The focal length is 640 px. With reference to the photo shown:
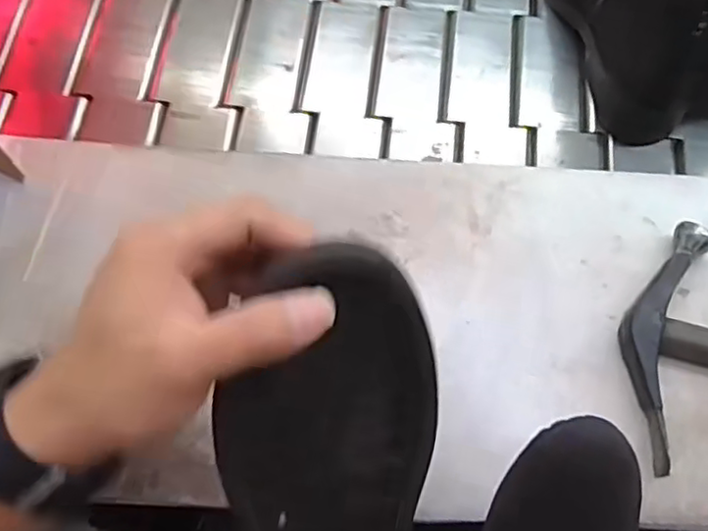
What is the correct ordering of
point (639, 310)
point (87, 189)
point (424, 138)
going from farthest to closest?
1. point (424, 138)
2. point (87, 189)
3. point (639, 310)

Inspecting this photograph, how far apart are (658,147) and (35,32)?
22.41 inches

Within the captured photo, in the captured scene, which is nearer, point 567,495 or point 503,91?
point 567,495

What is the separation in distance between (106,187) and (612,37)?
40.6 centimetres

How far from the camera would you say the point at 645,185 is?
451mm

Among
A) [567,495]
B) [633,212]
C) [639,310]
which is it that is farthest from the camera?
[633,212]

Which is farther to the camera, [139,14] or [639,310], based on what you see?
[139,14]

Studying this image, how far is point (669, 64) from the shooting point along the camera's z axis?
0.458 metres

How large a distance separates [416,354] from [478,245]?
173 millimetres

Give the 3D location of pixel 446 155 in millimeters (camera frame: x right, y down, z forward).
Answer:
(83, -94, 540)

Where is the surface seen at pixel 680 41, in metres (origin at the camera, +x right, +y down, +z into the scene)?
(0.242, -0.166, 0.441)

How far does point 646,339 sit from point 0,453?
34.6 centimetres

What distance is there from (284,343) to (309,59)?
1.306 ft

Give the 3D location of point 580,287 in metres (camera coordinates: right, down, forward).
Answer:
(0.162, 0.015, 0.432)

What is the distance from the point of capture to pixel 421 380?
304mm

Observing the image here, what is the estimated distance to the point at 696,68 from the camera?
465 millimetres

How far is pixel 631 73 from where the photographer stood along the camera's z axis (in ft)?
1.602

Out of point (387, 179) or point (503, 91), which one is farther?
point (503, 91)

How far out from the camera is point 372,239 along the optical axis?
455 mm

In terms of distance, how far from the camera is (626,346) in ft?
1.303

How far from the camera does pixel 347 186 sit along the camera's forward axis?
0.474 m

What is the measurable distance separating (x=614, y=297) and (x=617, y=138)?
0.172 metres

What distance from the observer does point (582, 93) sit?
554 mm
